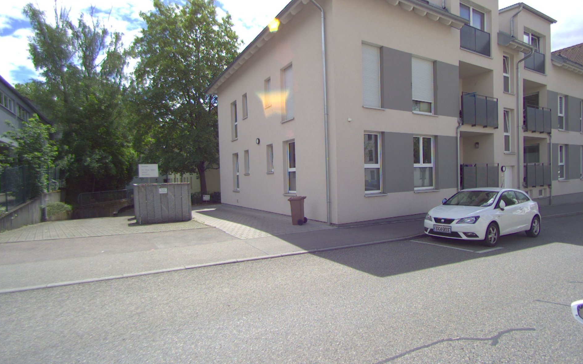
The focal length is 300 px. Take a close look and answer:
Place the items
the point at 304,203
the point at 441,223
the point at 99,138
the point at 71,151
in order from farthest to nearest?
the point at 99,138 → the point at 71,151 → the point at 304,203 → the point at 441,223

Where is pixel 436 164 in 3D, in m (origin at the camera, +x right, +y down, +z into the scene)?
(5.95, -0.69, 12.35)

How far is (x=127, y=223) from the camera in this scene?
10.6 meters

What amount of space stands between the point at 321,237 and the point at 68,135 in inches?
1021

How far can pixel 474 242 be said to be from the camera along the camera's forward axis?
7534mm

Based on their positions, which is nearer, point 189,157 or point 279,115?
point 279,115

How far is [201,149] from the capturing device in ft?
74.0

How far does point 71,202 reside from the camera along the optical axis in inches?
831

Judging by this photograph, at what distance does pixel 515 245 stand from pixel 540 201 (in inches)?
525

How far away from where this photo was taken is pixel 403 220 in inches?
417

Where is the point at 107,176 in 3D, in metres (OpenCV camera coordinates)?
(-18.14, -0.47, 29.84)

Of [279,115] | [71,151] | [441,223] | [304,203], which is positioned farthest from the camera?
[71,151]

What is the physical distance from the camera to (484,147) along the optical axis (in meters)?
14.7

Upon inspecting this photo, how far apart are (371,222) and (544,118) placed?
1435 cm

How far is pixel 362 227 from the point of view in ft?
30.7

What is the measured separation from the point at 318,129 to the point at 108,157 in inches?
815

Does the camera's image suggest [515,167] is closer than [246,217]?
No

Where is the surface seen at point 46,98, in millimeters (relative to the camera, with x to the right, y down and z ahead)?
(-21016, -6880, 26103)

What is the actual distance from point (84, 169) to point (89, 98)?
227 inches

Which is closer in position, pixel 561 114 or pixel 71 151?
pixel 561 114

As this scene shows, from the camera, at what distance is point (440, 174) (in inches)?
493

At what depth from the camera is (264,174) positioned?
14.2 metres

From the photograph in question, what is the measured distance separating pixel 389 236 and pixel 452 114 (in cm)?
743
